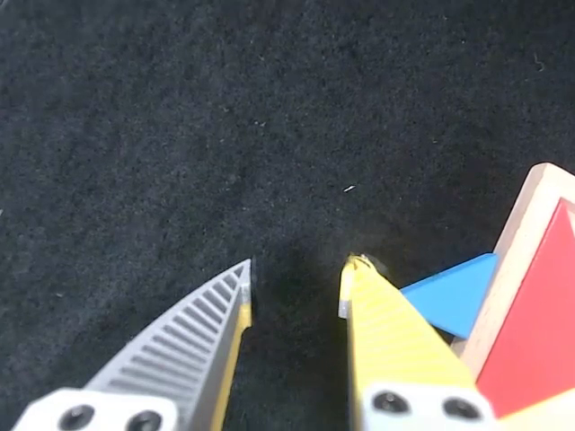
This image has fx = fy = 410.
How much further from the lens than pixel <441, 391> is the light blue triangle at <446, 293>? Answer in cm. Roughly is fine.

7

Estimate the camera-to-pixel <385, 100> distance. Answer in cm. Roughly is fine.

16

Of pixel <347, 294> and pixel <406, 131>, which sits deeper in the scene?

pixel <406, 131>

